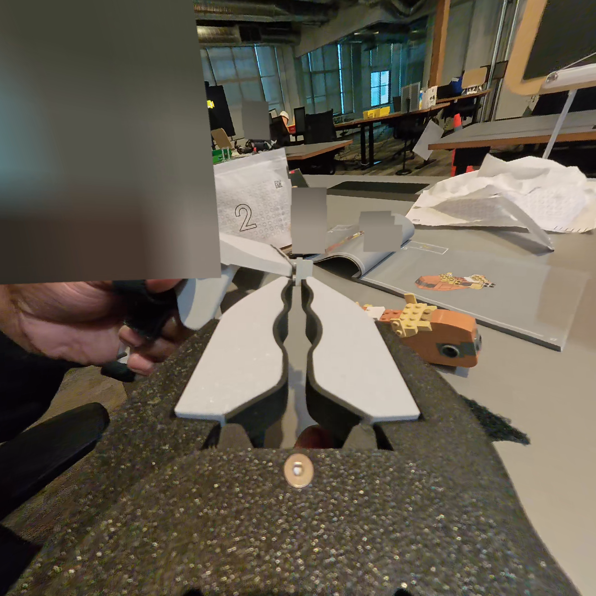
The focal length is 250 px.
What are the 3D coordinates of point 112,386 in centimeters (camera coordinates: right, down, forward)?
(-96.5, 45.9, 130.4)

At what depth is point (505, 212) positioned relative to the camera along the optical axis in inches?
13.65

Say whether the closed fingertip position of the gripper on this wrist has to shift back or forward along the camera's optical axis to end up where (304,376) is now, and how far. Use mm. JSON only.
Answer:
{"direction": "forward", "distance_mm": 72}

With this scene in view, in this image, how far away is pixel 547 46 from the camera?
396 mm

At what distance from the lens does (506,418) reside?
160 millimetres

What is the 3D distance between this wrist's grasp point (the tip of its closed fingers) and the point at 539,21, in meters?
0.628

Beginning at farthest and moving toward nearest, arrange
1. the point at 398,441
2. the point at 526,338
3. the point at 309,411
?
the point at 526,338
the point at 309,411
the point at 398,441

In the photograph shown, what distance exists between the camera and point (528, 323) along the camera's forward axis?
214mm

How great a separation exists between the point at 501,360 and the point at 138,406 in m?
0.240

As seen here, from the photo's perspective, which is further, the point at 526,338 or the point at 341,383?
the point at 526,338

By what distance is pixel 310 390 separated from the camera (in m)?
0.072

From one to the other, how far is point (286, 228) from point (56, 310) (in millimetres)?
319

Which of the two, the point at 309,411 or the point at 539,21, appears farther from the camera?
the point at 539,21

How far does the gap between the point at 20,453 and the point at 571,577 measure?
0.451 m

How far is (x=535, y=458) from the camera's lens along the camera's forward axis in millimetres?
143

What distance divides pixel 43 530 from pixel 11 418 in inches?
43.06

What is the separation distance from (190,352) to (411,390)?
0.068 meters

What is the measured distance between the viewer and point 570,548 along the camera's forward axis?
0.373 ft

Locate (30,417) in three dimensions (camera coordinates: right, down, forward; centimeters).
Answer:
(-21.0, 9.4, 19.6)

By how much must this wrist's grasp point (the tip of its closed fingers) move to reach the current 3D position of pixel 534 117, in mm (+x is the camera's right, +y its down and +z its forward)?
(1573, -1193, 1522)

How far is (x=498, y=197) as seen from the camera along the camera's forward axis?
0.336 meters

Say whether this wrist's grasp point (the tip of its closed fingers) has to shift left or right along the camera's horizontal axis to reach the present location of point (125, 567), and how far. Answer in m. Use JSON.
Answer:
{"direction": "left", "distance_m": 0.026}

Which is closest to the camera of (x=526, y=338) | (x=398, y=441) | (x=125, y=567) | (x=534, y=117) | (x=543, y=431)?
(x=125, y=567)

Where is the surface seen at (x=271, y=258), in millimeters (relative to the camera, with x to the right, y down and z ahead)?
(-15, -22, 140)

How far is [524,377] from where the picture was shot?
7.13 inches

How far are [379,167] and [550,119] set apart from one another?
326.9cm
